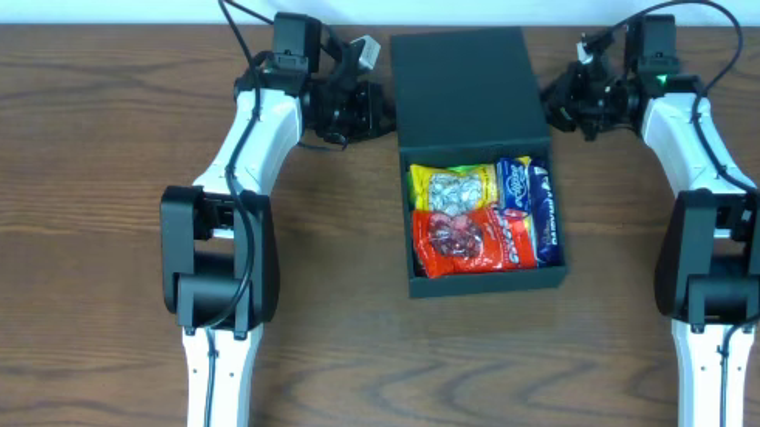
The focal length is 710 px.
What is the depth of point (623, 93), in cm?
82.9
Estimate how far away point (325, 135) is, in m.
0.96
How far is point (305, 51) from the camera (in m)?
0.83
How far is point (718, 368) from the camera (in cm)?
66.8
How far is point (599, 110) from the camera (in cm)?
90.8
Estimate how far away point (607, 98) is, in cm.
89.6
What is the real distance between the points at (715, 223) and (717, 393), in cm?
16.3
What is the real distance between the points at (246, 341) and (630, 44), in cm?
58.0
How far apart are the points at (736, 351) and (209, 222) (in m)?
0.51
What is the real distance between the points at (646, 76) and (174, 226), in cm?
53.8
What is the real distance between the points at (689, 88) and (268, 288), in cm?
50.6
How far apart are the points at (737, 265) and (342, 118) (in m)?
0.50
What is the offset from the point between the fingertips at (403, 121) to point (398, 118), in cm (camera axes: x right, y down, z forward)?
-0.6, -0.1, -1.4
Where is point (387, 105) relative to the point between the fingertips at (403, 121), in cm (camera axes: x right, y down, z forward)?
-2.0, -1.3, -3.6
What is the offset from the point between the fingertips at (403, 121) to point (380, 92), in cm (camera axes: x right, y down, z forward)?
-2.7, -1.8, -8.8
